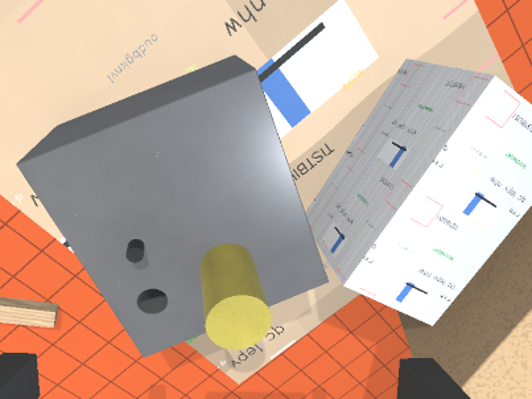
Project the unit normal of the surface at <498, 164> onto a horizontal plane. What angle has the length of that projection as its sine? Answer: 0°
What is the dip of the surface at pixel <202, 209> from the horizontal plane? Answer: 0°
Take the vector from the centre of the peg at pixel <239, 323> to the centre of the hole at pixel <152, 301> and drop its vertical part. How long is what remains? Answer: 4.3 cm
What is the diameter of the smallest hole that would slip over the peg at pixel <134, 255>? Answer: 0.8 cm
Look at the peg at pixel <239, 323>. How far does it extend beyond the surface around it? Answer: 4.6 cm
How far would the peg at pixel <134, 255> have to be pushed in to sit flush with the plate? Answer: 0.9 cm
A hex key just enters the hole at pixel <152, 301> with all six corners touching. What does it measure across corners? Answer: 1.6 cm
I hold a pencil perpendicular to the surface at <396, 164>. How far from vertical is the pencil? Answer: 90°
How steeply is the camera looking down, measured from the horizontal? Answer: 65°
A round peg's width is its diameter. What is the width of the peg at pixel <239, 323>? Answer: 2.8 cm
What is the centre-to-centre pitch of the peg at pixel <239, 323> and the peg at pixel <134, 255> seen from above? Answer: 4.7 cm
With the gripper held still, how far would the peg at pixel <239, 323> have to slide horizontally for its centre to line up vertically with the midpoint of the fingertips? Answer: 2.7 cm
